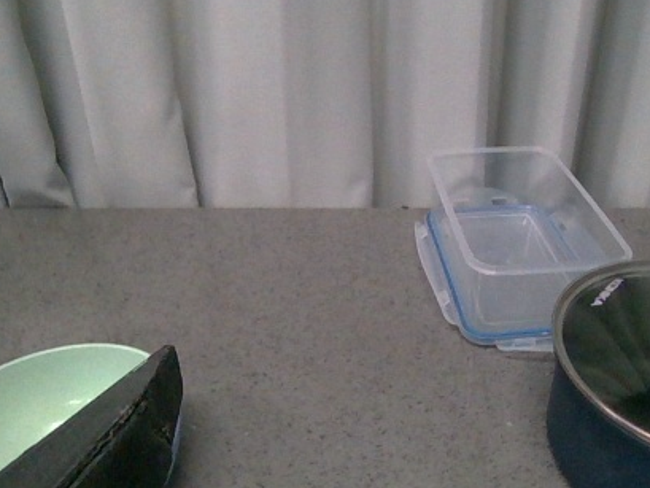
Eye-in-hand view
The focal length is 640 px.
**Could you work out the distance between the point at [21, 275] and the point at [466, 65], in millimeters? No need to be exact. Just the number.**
468

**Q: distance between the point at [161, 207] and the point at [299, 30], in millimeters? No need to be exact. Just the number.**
254

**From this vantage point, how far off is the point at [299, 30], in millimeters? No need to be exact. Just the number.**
586

